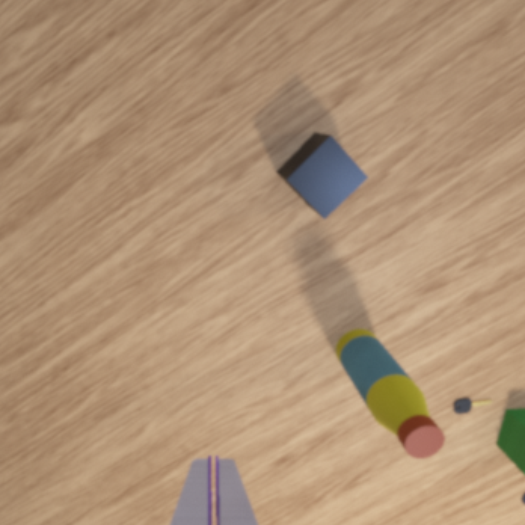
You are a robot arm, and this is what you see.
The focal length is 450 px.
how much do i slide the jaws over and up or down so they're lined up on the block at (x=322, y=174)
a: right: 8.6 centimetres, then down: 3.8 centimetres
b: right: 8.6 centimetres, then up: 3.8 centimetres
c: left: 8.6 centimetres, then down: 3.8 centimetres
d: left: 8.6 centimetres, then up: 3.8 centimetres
b
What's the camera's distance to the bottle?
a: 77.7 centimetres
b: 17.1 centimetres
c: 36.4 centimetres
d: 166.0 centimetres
c
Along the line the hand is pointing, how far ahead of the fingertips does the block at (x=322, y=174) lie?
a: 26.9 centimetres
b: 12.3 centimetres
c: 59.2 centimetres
a
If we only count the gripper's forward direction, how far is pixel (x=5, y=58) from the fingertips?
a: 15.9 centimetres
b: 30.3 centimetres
b
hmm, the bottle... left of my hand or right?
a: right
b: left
a
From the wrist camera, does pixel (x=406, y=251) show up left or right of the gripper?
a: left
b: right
b
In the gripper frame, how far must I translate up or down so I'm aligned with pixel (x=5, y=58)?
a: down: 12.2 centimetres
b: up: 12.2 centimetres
b
